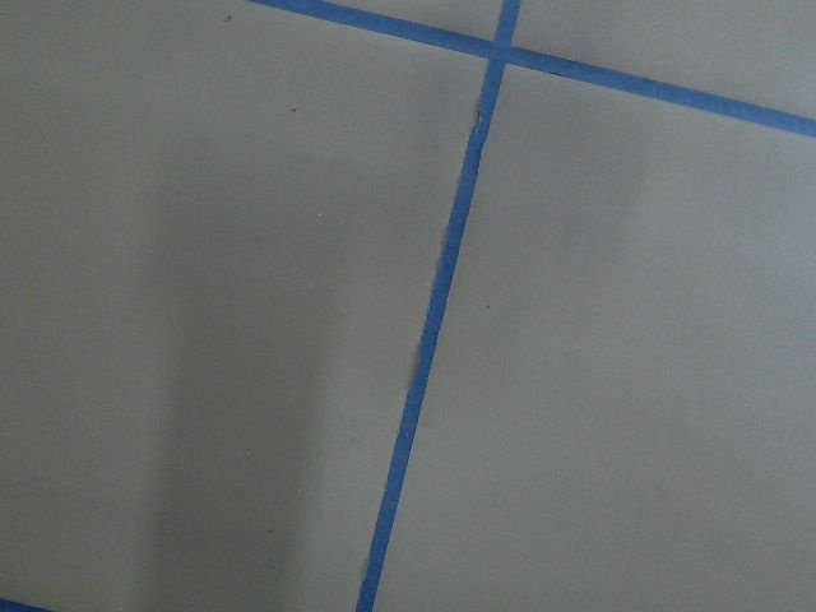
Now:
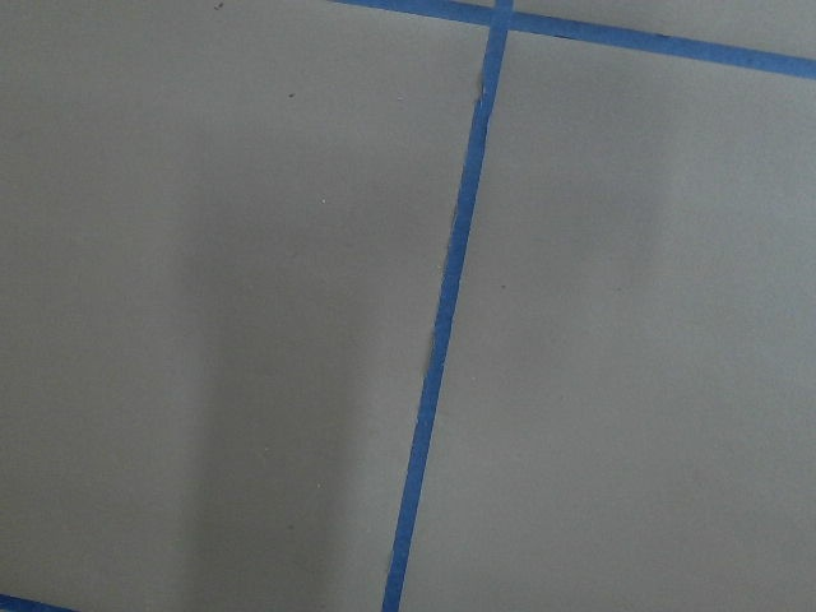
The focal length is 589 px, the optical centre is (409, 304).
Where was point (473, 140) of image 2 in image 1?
[467, 165]
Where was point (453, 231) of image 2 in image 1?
[443, 250]
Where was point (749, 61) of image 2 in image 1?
[725, 109]
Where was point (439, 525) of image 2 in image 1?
[414, 534]
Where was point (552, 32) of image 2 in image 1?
[547, 68]
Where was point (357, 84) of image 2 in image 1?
[359, 104]
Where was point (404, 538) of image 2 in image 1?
[380, 546]
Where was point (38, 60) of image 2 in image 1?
[41, 56]
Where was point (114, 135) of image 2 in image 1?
[113, 136]
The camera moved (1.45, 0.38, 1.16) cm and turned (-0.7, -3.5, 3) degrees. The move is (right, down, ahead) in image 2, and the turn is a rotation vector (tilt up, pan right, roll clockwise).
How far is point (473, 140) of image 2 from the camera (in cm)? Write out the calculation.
In image 1: (467, 165)
Lens distortion: small
Without the rotation = (467, 165) rotated by (0.7, 3.5, -3) degrees = (496, 152)
Parallax in x = 496 - 473 = 23 px
Pixels from centre = 496 - 409 = 87 px
Depth = (focal length * move right - pixels from centre * move ahead) / parallax = (589 * 1.45 - 87 * 1.16) / 23 = (854.05 - 100.92) / 23 = 753.13 / 23 = 32.7 cm
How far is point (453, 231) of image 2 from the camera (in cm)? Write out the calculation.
In image 1: (443, 250)
Lens distortion: small
Without the rotation = (443, 250) rotated by (0.7, 3.5, -3) degrees = (476, 240)
Parallax in x = 476 - 453 = 23 px
Pixels from centre = 476 - 409 = 67 px
Depth = (focal length * move right - pixels from centre * move ahead) / parallax = (589 * 1.45 - 67 * 1.16) / 23 = (854.05 - 77.72) / 23 = 776.33 / 23 = 33.8 cm
